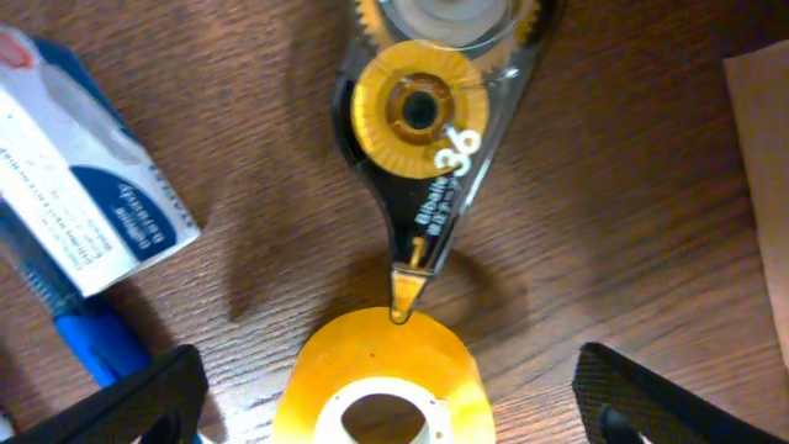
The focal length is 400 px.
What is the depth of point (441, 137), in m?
0.086
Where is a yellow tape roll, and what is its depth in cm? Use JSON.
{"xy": [382, 370], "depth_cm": 9.1}
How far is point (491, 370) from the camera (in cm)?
11.3
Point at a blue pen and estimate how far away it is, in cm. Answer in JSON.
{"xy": [86, 338], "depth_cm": 9.8}
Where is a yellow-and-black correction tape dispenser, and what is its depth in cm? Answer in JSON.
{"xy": [425, 123], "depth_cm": 8.6}
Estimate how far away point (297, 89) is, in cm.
9.7
